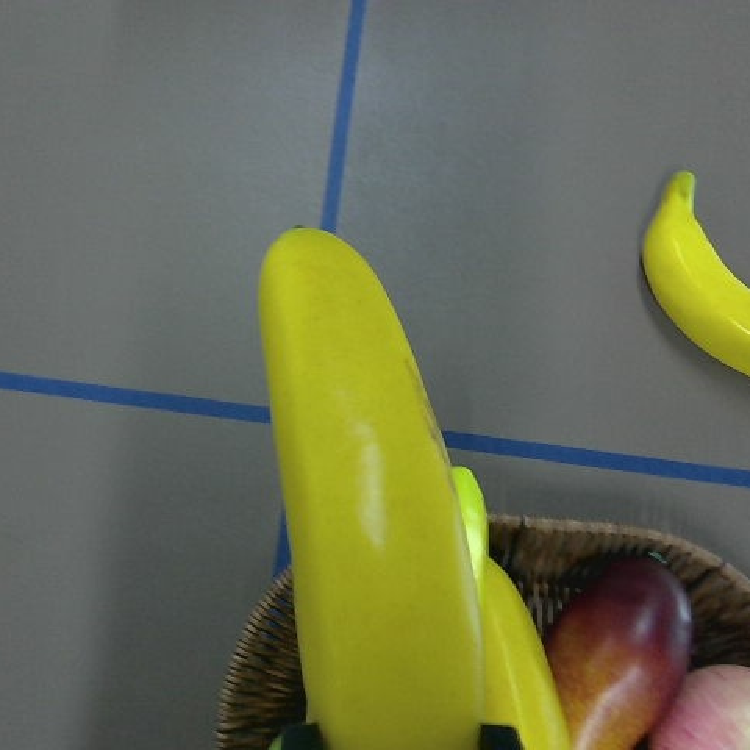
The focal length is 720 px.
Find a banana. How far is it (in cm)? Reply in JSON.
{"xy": [386, 597], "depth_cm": 13.8}
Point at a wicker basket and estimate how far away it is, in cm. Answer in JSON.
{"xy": [739, 628], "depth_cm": 34.3}
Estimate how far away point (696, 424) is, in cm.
43.2
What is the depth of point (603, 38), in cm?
48.7
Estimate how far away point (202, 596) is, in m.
0.405
